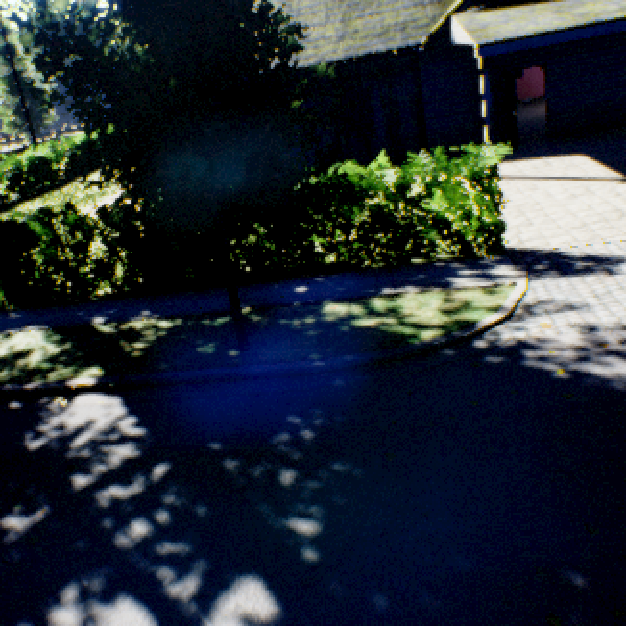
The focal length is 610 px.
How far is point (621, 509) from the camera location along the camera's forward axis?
5.17 m

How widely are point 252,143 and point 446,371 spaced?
352 cm

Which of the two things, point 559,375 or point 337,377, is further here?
point 337,377

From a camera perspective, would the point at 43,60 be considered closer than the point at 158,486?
Yes

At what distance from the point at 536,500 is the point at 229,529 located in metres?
2.55

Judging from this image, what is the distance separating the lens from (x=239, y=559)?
16.9 ft

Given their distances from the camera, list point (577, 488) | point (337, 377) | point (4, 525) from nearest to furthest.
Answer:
1. point (577, 488)
2. point (4, 525)
3. point (337, 377)

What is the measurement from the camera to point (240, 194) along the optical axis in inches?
320

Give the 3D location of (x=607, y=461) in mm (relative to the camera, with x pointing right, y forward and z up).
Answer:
(2448, 5680, -1218)

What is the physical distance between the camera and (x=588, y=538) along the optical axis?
16.2 feet

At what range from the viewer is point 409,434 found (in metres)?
6.40

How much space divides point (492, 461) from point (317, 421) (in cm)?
184

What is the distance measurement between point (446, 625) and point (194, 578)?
6.26 feet

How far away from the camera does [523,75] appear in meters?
27.7

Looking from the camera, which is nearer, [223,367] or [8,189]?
[223,367]

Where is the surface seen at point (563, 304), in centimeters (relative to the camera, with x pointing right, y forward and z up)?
(323, 852, 17)

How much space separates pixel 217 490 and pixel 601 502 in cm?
324

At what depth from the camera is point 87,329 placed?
10.1 meters

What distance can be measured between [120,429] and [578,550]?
483cm

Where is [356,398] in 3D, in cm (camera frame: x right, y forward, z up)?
(45, 717, -93)

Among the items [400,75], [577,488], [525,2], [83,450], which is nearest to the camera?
[577,488]

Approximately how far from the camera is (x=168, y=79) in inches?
236

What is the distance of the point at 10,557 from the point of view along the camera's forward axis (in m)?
5.47
